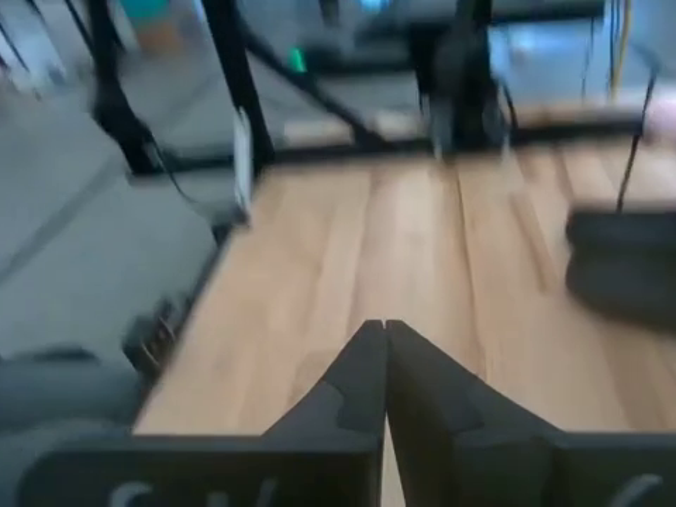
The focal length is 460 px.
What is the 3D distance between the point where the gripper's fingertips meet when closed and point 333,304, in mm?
426

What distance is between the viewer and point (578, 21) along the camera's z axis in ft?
3.004

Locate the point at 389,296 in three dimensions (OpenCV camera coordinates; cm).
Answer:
(6.0, 5.0, 52.7)

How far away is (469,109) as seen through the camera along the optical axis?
28.54 inches

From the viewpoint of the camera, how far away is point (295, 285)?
570 mm

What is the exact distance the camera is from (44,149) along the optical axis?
10.988 feet

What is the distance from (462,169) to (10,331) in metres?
1.912

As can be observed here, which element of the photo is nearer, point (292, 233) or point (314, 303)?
point (314, 303)

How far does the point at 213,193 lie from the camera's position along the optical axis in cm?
79.3

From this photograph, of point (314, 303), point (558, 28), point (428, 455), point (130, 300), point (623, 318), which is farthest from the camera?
point (130, 300)

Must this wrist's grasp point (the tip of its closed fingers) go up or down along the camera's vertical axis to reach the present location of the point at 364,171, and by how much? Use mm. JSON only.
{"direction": "up", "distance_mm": 157}

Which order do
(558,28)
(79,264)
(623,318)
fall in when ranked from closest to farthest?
(623,318) < (558,28) < (79,264)

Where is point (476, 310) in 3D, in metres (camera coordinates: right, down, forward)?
(0.150, 0.062, 0.489)

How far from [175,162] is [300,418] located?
873 mm

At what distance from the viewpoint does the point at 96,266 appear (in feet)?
6.770

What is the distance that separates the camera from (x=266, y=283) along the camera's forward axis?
0.582 m

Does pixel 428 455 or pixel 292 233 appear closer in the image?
pixel 428 455

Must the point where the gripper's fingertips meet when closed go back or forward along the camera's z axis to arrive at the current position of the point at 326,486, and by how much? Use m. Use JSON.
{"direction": "back", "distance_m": 0.073}

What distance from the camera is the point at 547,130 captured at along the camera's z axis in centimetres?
73.1

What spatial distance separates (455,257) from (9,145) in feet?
13.544

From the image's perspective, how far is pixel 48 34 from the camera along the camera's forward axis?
4.274 meters

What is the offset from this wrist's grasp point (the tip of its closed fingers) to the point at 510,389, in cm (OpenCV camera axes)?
(14.5, 10.5, 30.1)

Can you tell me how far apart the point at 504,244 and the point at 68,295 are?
1.930 m

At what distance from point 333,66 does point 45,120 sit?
3.855 metres

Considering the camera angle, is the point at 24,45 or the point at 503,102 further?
the point at 24,45

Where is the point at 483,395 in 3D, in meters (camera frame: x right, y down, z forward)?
(0.022, 0.022, 0.069)

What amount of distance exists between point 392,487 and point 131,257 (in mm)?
1978
